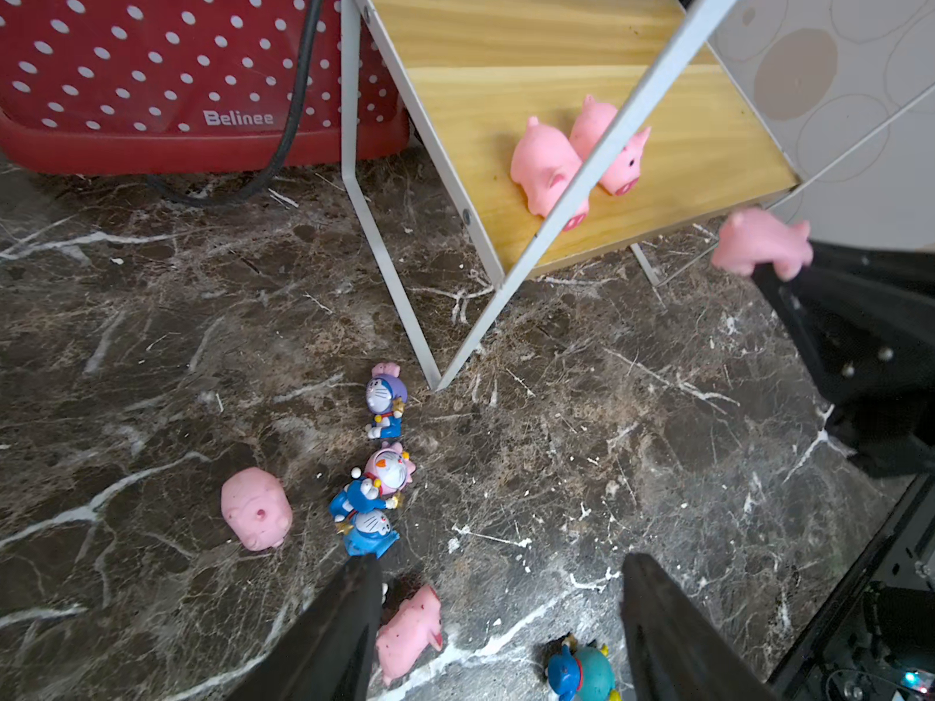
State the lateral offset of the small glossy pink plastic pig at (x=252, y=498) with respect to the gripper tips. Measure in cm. It comes to 14.5 centimeters to the left.
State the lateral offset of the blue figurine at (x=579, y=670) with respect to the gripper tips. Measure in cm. It comes to 5.4 centimeters to the right.
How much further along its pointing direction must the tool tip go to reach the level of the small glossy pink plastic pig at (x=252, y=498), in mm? Roughly 106 millimeters.
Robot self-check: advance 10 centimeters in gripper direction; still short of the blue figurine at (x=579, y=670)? no
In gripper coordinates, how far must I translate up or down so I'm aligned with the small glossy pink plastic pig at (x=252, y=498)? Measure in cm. Move 8.8 centimeters down.
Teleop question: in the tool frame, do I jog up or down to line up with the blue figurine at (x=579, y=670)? Move the gripper down.
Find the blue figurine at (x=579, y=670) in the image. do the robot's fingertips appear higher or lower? In the image, the robot's fingertips appear higher than the blue figurine at (x=579, y=670).
